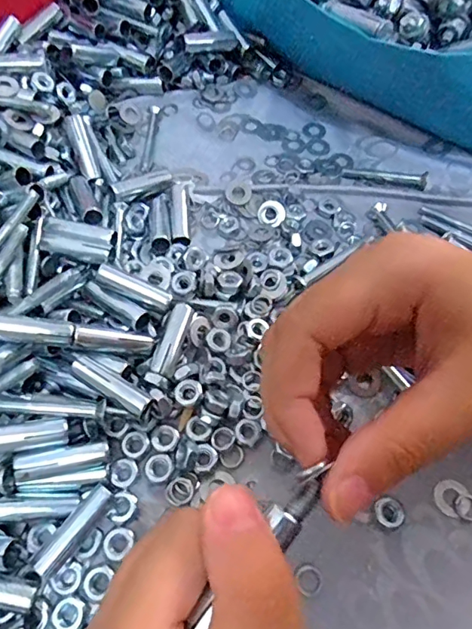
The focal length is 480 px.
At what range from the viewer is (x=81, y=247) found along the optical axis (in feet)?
0.823

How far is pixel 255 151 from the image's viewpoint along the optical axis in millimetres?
334

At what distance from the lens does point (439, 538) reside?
8.38 inches

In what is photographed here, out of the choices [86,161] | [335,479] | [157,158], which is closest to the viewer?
[335,479]

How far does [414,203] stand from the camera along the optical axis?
312 mm

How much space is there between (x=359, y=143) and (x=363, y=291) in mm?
235

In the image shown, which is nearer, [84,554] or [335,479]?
[335,479]

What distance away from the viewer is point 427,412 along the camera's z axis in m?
0.138

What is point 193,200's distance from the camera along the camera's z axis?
30.3 cm

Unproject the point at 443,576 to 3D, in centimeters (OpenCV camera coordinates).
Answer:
(8.9, 11.2, 20.6)

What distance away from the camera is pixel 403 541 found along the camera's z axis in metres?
0.212

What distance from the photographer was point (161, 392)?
22.6cm

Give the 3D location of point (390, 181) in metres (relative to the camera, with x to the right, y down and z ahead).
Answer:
(0.100, -0.087, 0.317)

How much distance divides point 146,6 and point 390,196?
8.37 inches

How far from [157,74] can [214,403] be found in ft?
0.819

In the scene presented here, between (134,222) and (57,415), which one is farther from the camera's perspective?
(134,222)

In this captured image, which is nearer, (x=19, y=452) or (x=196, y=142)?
(x=19, y=452)

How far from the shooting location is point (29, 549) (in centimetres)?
20.1

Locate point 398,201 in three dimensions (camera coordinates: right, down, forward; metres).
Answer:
(0.104, -0.072, 0.312)

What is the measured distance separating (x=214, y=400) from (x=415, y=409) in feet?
0.362

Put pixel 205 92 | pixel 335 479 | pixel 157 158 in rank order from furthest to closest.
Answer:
pixel 205 92
pixel 157 158
pixel 335 479

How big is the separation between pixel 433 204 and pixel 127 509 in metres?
0.253

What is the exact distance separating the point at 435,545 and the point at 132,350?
163 mm
